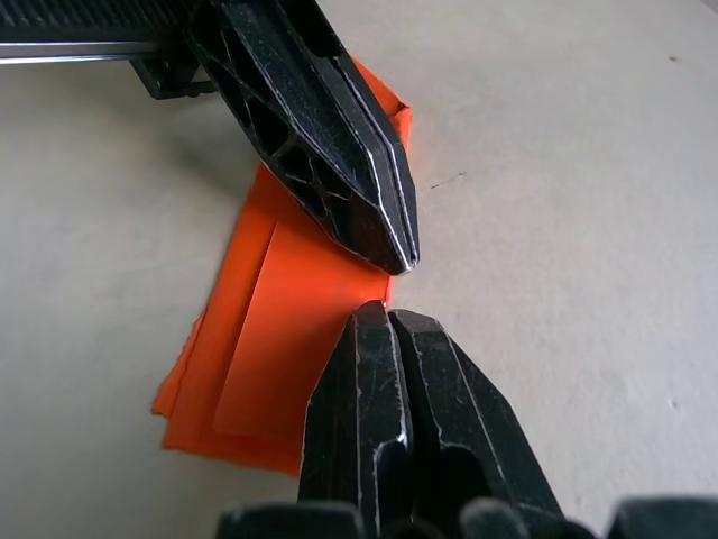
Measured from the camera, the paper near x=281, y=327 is 10 centimeters away.
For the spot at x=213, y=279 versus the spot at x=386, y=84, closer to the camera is the spot at x=213, y=279.
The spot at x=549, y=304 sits 11 centimeters from the camera.
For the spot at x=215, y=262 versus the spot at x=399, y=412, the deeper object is the spot at x=215, y=262.
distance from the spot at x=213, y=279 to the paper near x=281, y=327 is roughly 2 centimeters
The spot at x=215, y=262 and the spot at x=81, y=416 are 4 centimeters apart.
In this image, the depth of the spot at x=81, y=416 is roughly 9 centimeters.
